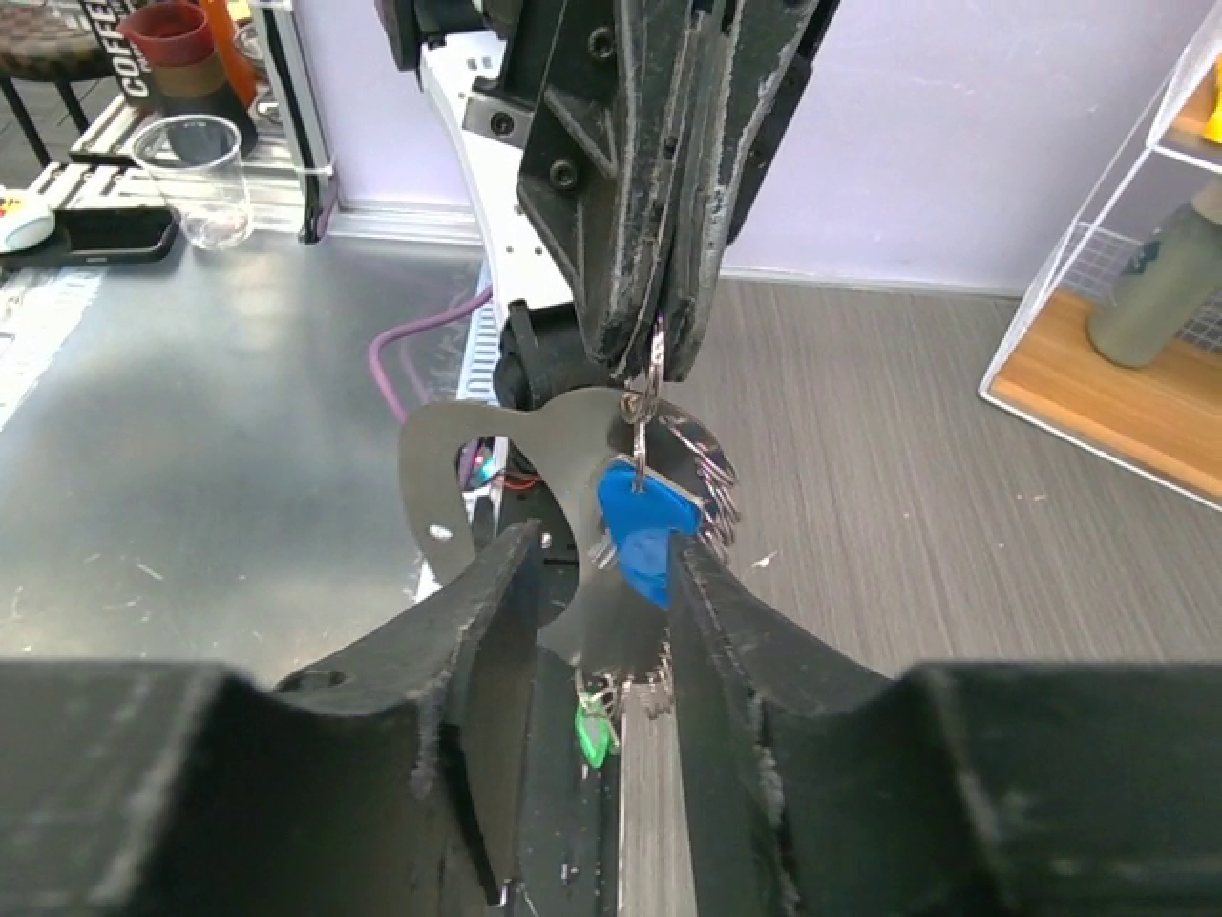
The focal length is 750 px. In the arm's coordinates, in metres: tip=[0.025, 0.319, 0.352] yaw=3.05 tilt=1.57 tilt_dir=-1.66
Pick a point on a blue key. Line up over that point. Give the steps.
Blue key: pixel (642, 516)
Where the gripper would land: (565, 882)
Offset right in the image ≈ 0.009 m
Offset up in the image ≈ 0.006 m
Image right, in the arm's axes = (cos(yaw), sin(yaw)) = (cos(3.05), sin(3.05)) = (-0.996, 0.091)
Image up, in the arm's axes = (-sin(yaw), cos(yaw)) = (-0.091, -0.996)
Move = offset right × image right + offset up × image up = 0.009 × (-0.996, 0.091) + 0.006 × (-0.091, -0.996) = (-0.010, -0.005) m
Target = tip + move = (0.025, 0.319) + (-0.010, -0.005) = (0.015, 0.314) m
Distance to move = √((-0.010)² + (-0.005)²) = 0.011 m
Lined up before the move (within 0.02 m)? 0.011 < 0.02, so yes
